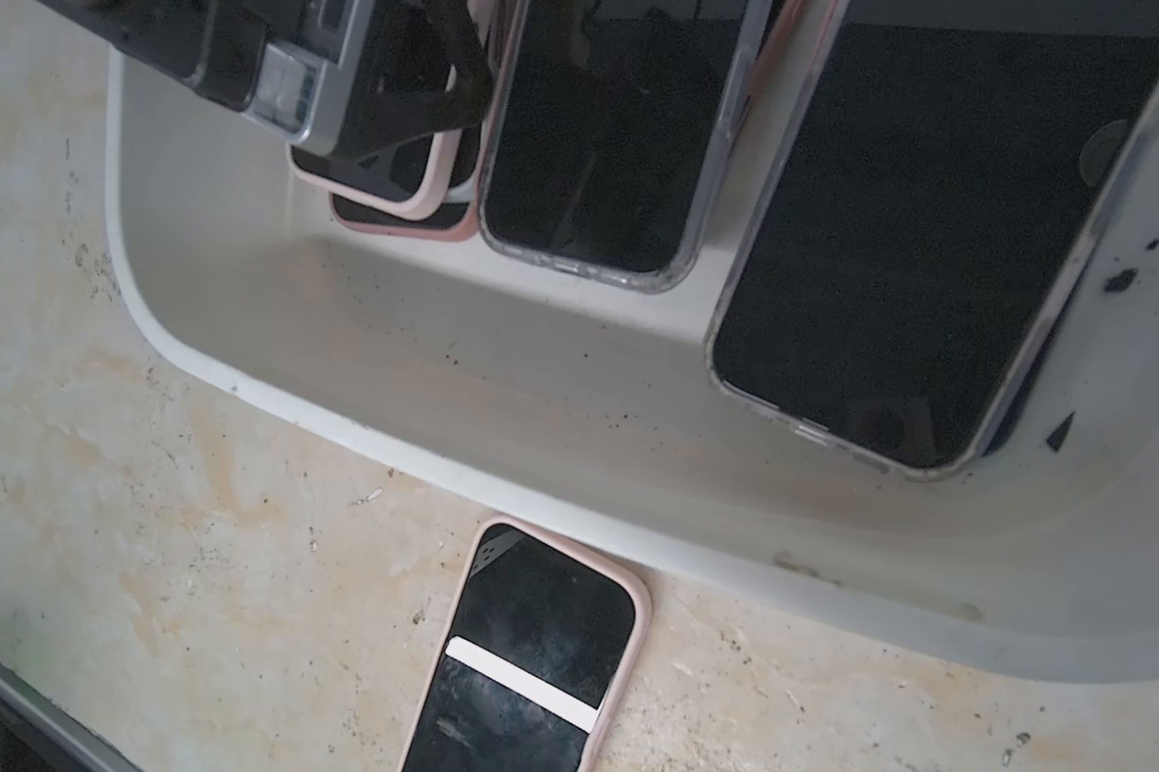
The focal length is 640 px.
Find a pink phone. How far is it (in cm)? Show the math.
Position in the image: (549, 617)
Endpoints: (423, 695), (595, 759)
Size in the image = √((595 - 423)² + (759 - 695)²) = 184 px
Real size ≈ 7.7 cm
Distance from the camera = focal length × real size / size in the image = 640 × 7.7 / 184 = 26.8 cm
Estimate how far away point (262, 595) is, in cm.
31.6
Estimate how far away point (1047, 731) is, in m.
0.190
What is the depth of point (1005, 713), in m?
0.194
